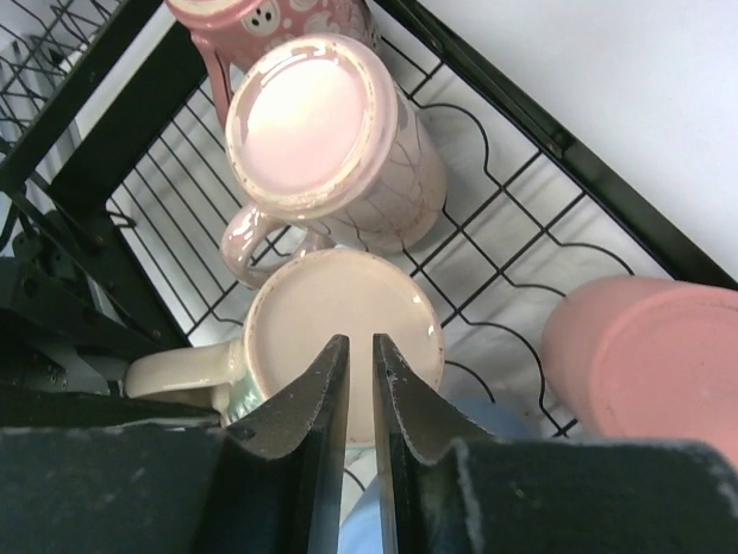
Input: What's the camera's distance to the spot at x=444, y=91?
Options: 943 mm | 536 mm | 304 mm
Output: 304 mm
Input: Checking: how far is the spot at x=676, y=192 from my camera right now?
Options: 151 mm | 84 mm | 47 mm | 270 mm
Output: 270 mm
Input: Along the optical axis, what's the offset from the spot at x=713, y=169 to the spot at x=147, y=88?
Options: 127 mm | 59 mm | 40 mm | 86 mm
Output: 86 mm
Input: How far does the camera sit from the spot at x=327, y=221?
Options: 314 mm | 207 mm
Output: 207 mm
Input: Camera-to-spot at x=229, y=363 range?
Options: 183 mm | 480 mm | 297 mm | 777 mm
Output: 183 mm
